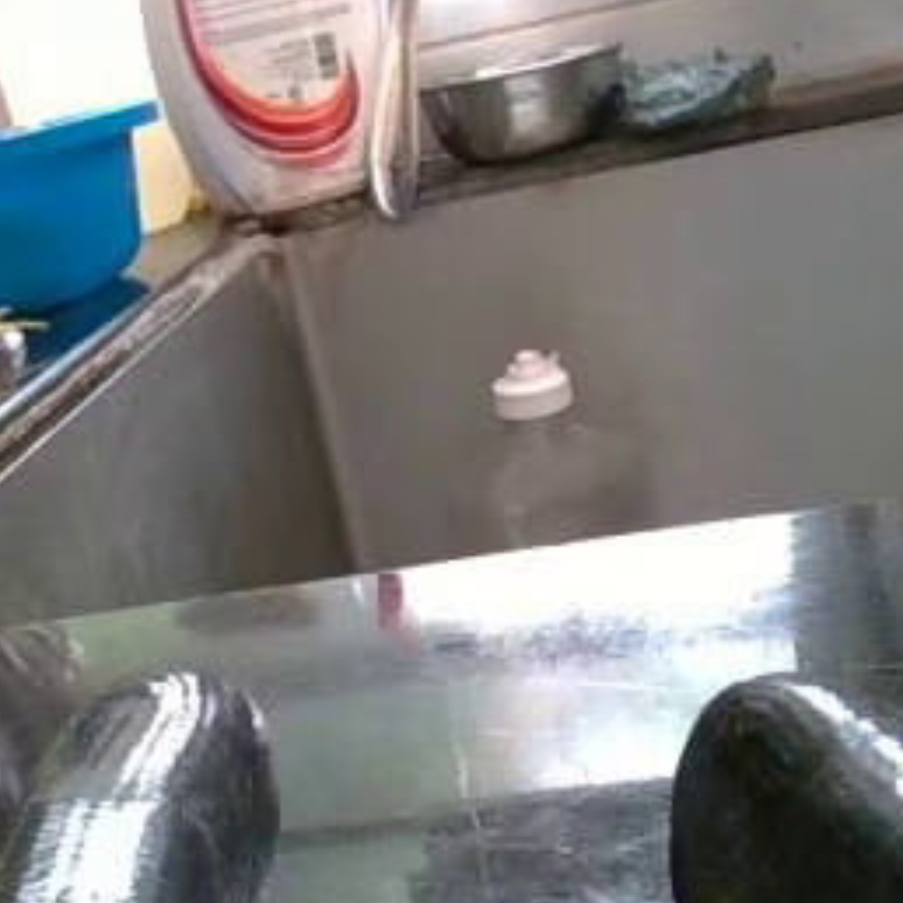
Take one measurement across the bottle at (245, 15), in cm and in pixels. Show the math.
Physical size ~ 9.1 cm
Opposite edges: (145, 15), (379, 15)
Apparent size = 379 - 145 = 234 px
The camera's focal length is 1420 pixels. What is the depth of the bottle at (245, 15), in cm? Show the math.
Distance from the camera = focal length * physical size / apparent size = 1420 * 9.1 / 234 = 55.2 cm
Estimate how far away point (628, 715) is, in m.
0.14
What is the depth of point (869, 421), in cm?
57.9
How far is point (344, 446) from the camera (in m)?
0.61
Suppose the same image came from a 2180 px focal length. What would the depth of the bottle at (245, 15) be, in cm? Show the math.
Distance from the camera = focal length * physical size / apparent size = 2180 * 9.1 / 234 = 84.8 cm
